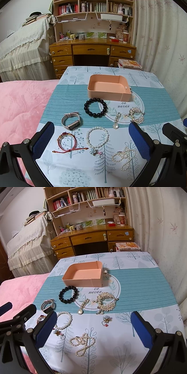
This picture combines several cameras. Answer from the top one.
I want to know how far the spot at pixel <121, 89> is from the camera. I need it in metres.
0.420 metres
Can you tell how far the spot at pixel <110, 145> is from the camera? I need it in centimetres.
23.2 centimetres
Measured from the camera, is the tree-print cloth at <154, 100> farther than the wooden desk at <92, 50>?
no
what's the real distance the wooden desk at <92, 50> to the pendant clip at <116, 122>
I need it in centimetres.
100.9 centimetres
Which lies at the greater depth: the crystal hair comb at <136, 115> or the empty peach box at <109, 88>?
the empty peach box
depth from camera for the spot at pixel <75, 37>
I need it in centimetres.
123.9 centimetres
